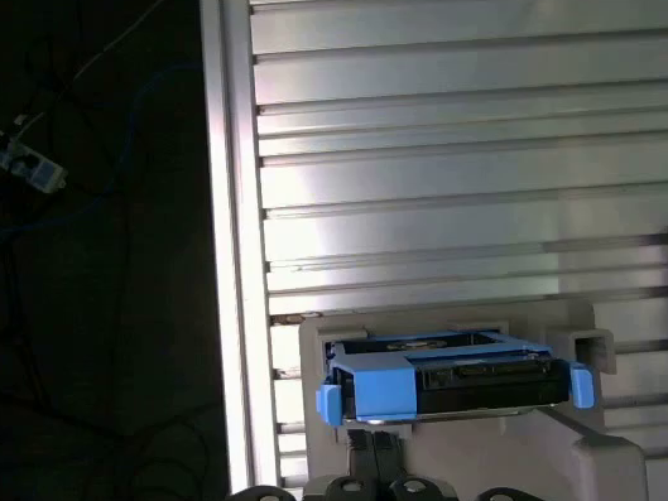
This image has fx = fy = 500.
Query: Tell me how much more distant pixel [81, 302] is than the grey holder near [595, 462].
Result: Roughly 0.965 m.
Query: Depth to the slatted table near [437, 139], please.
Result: Its depth is about 0.380 m.
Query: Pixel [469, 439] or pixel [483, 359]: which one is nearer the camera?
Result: Pixel [483, 359].
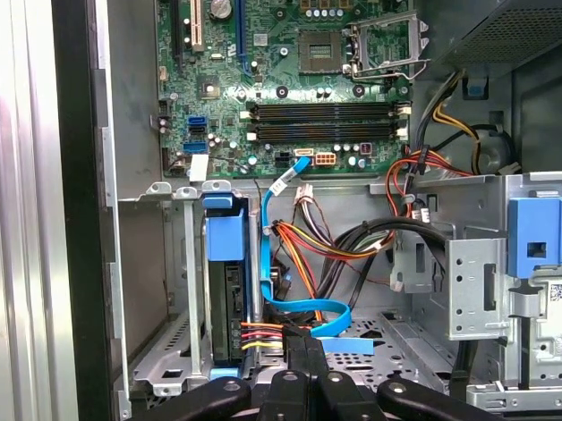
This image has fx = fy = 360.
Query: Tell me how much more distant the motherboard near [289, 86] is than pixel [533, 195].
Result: Roughly 0.146 m.
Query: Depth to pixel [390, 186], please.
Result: Its depth is about 0.350 m.
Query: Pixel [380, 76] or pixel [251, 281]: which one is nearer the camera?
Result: Pixel [251, 281].
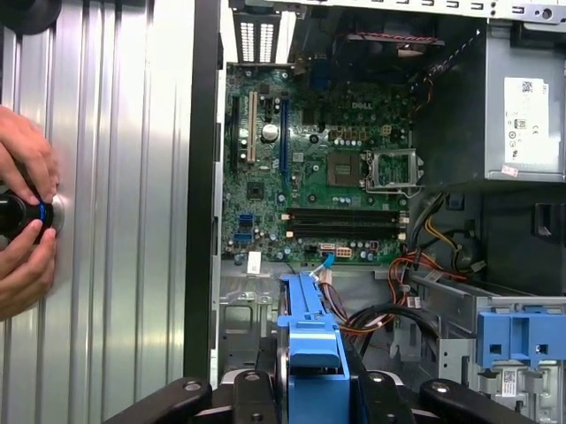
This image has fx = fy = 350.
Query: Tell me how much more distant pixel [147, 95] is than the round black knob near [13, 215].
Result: Roughly 0.062 m.
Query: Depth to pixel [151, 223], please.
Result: Its depth is about 0.445 m.
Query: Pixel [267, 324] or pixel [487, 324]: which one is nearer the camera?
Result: Pixel [487, 324].
